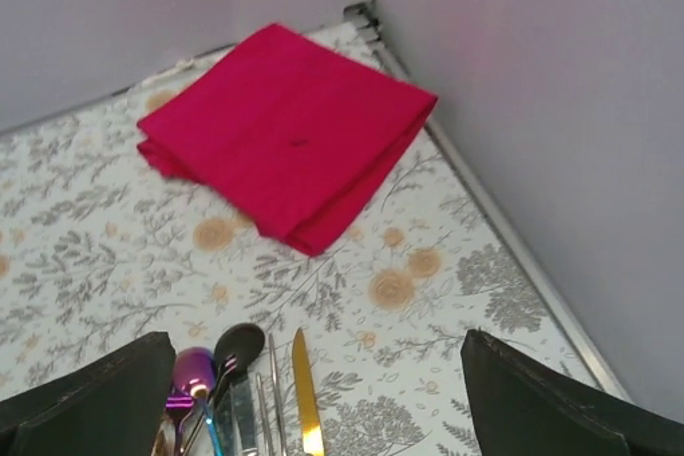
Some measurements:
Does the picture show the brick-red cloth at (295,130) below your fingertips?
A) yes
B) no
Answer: B
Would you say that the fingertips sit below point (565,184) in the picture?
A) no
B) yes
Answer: B
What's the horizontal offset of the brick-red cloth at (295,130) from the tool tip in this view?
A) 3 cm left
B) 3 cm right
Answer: A
